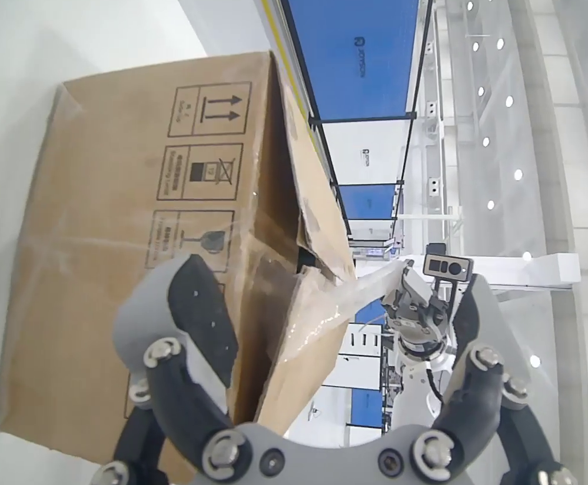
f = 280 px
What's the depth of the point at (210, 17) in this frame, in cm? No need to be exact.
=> ~142 centimetres
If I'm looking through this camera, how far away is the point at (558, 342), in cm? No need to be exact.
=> ~450 centimetres
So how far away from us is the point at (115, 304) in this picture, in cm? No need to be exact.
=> ~16 centimetres
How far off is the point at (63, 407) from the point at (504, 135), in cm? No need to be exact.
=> ~764 centimetres
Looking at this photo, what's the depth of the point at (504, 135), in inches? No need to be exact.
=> ~223 inches
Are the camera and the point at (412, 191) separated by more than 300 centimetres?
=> Yes
